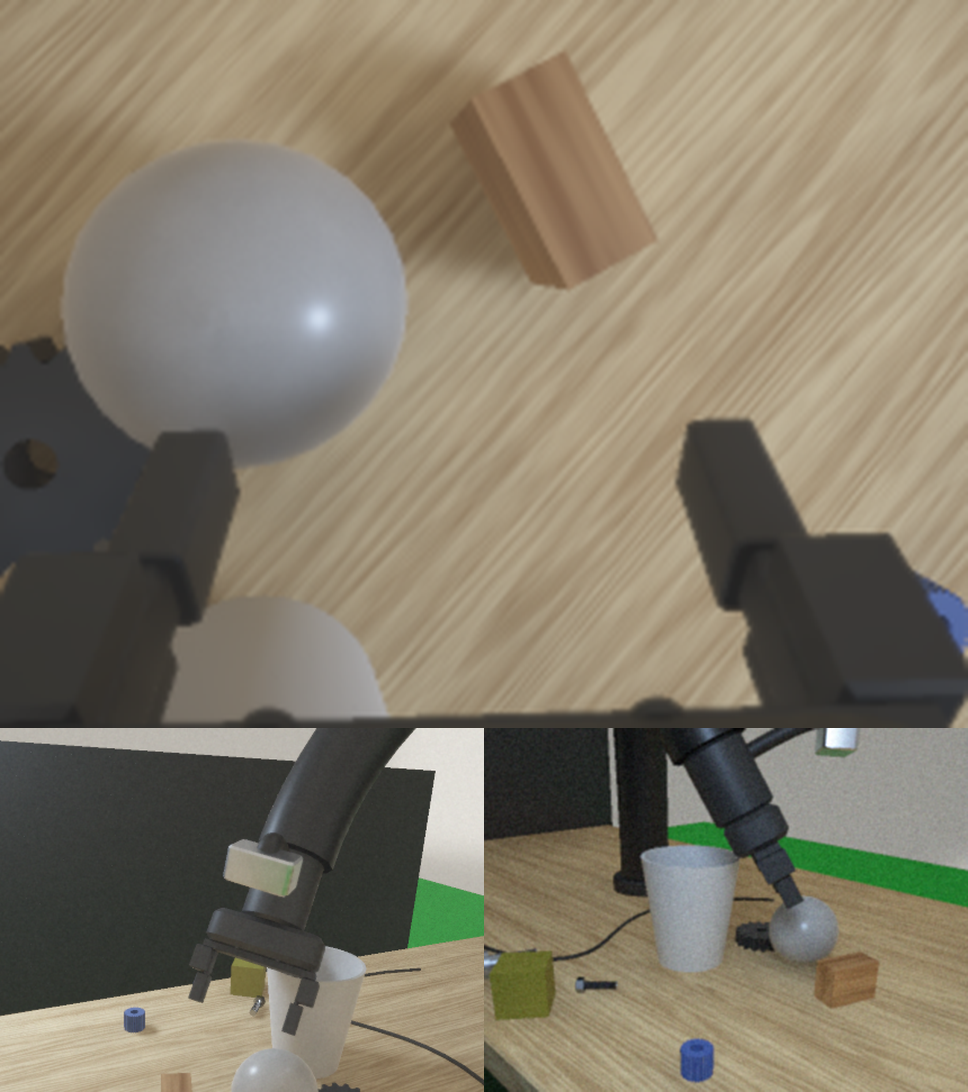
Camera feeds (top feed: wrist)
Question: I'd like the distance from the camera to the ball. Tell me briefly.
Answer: Looks like 124 mm.

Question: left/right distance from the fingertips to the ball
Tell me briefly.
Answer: Roughly 36 mm left for the ball.

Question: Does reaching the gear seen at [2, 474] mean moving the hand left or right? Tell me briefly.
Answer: Hmm, left.

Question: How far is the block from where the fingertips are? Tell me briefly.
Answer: My estimate: 73 mm.

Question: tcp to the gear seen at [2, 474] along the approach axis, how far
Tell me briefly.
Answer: The gear seen at [2, 474] is 37 mm ahead.

